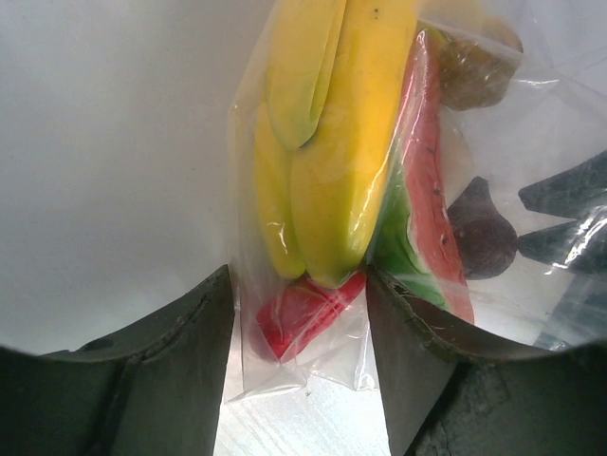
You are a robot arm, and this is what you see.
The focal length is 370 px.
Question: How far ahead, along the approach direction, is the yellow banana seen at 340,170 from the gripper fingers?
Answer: 0.6cm

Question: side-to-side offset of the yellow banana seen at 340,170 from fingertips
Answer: right by 1.3cm

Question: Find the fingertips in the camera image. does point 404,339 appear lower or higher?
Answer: lower

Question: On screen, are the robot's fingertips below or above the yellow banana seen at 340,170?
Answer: below

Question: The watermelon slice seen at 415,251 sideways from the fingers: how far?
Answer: right by 4.3cm

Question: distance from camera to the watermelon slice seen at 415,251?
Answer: 13.7cm

